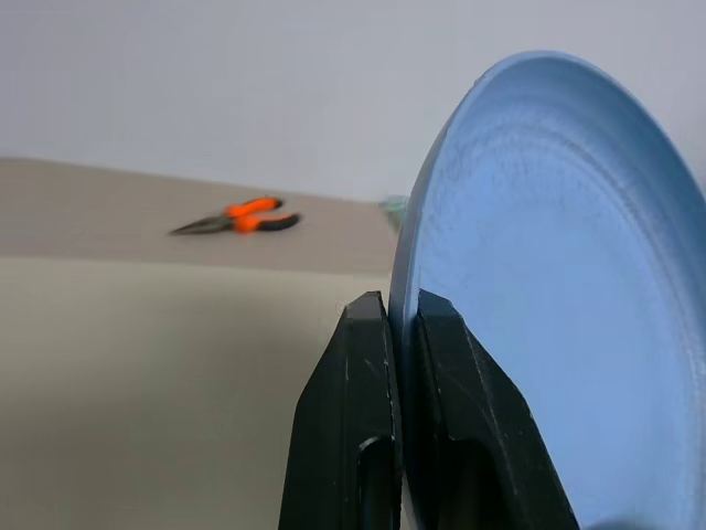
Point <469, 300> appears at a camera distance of 5.0 in.
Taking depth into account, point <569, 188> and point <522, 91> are 1.9 in apart.
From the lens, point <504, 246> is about 5.6 in away.
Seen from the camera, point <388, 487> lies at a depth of 2.4 in.
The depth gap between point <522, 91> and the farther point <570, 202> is 1.0 in.
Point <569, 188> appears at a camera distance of 6.6 in.
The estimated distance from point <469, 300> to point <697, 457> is 5.3 in.
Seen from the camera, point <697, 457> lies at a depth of 6.9 in.
